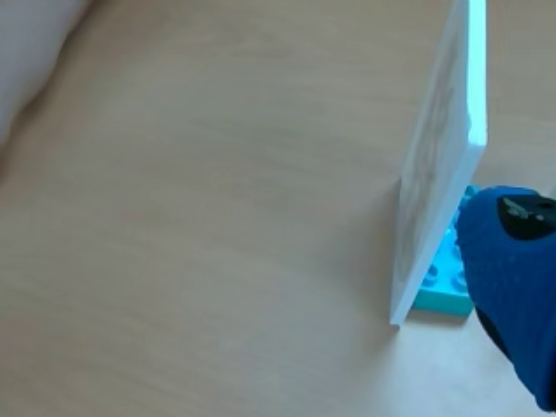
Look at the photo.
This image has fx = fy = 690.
Distance of point column 272, row 34 from the lens, in cm? Roughly is fine. Answer in JSON.
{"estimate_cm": 44}
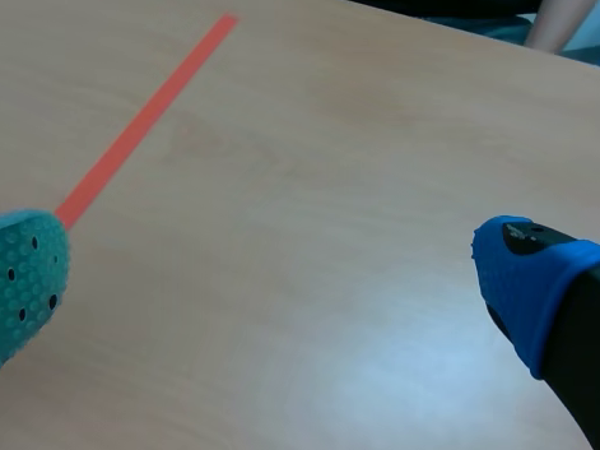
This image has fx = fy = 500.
Distance of point column 568, row 103 from the lens, in cm? Roughly is fine. Answer in JSON.
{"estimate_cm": 52}
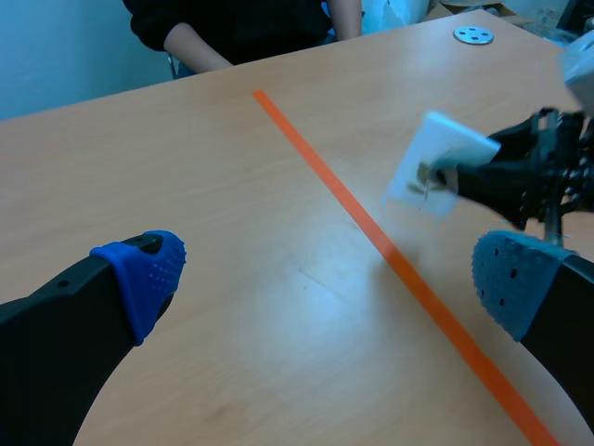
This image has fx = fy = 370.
Distance of point column 452, row 353 from the lens, in cm? Roughly is fine. Answer in JSON.
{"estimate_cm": 32}
